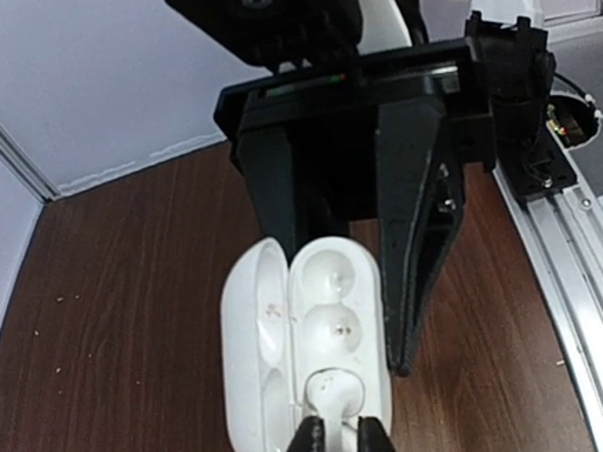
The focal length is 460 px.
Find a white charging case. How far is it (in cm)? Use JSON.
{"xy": [304, 336], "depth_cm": 11.9}
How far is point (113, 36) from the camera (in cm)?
58.1
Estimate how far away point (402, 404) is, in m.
0.35
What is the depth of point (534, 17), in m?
0.36
